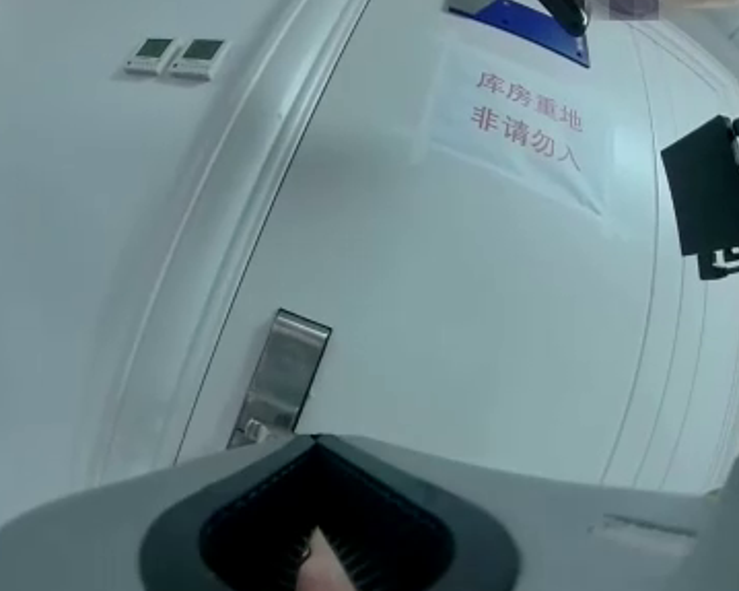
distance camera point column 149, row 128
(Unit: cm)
36.2 cm

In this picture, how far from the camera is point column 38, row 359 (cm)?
30.4 cm

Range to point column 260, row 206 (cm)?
37.1 cm

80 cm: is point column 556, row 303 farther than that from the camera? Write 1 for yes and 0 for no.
0

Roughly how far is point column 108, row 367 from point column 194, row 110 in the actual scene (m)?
0.396 m

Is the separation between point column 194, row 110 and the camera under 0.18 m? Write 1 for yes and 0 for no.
0

